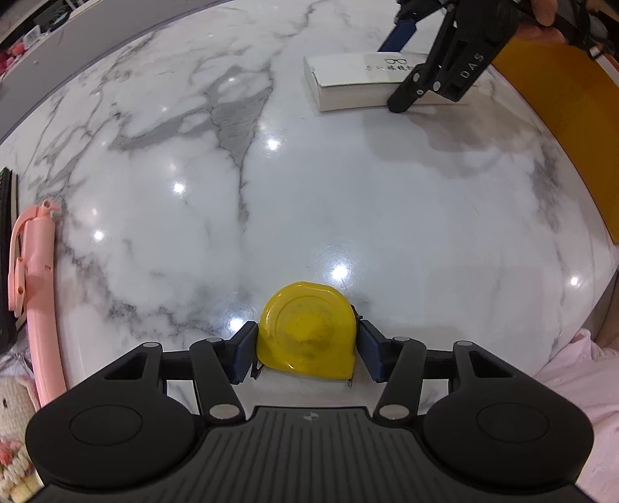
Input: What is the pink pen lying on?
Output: The marble-patterned table
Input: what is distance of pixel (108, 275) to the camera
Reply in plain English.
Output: 16.4 cm, roughly.
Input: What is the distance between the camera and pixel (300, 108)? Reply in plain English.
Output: About 20.3 cm.
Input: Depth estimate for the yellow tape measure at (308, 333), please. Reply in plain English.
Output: It's roughly 12.7 cm from the lens.
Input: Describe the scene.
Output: A black gripper holds a round yellow object over a glossy white table with grey marble veining. A pink pen lies at the left, with part of a knitted toy below it. At the top right, another black gripper is at a small white box.
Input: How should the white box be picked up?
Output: Grip it gently by opposite sides, without crushing it.
